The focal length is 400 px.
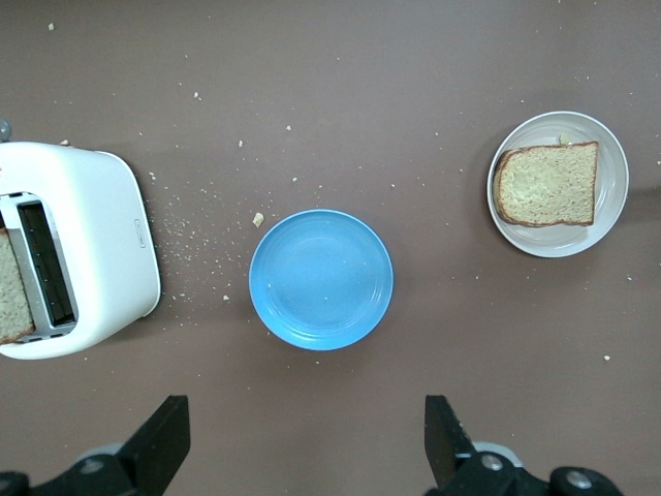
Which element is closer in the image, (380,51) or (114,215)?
(114,215)

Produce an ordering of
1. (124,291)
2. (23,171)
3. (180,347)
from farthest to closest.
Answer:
(180,347) → (124,291) → (23,171)

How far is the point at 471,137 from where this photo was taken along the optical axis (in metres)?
0.555

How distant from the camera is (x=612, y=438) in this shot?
0.620 m

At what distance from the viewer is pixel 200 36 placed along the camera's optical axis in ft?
1.726

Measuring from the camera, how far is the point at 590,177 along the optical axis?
0.543 meters

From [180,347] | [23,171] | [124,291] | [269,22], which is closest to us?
[23,171]

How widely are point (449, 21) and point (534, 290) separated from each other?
39.6 centimetres

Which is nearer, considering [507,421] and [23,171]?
[23,171]

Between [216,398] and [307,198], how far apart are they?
32.5cm

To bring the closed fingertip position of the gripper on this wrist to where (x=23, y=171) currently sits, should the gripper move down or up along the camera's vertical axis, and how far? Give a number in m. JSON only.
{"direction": "up", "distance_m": 0.142}

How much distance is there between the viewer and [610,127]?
557 mm

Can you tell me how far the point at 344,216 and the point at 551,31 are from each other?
0.376 metres

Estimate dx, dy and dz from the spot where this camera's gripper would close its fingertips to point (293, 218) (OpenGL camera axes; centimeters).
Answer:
(-4.4, 10.8, -37.8)

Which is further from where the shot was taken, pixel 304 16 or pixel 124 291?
pixel 304 16

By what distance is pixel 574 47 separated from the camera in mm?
542

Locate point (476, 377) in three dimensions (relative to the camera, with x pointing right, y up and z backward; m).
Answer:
(0.215, -0.188, -0.601)

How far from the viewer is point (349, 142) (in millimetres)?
550

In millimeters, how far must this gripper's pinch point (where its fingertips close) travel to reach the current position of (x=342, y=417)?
478

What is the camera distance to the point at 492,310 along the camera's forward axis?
588mm

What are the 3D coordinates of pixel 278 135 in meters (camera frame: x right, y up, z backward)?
(-0.076, 0.160, -0.546)

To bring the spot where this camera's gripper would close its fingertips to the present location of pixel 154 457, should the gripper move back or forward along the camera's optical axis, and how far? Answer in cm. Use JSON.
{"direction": "back", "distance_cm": 4.3}

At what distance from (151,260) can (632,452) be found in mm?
780

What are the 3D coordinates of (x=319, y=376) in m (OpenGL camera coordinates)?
(-0.021, -0.184, -0.594)

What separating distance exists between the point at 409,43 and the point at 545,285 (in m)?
0.394

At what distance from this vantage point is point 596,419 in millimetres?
615

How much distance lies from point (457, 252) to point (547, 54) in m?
0.297
